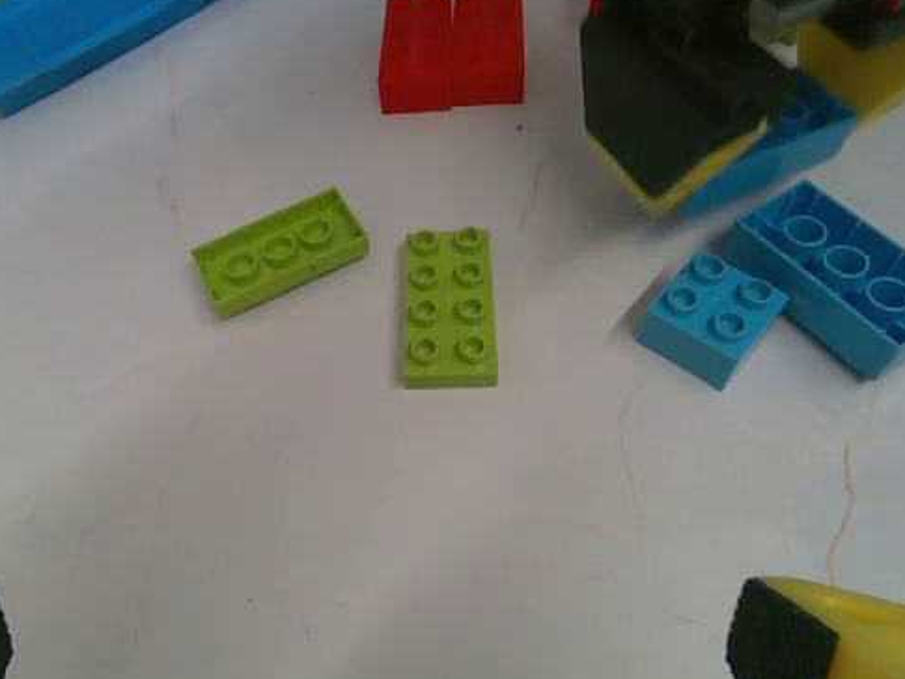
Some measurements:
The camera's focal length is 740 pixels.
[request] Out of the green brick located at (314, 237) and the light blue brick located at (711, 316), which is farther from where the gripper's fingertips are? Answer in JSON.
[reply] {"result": "green brick"}
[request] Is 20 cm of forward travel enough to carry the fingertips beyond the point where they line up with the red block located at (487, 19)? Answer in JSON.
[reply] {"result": false}
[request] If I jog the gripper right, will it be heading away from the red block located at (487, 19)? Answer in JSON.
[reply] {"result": false}
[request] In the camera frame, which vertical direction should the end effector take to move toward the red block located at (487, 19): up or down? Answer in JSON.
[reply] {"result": "up"}
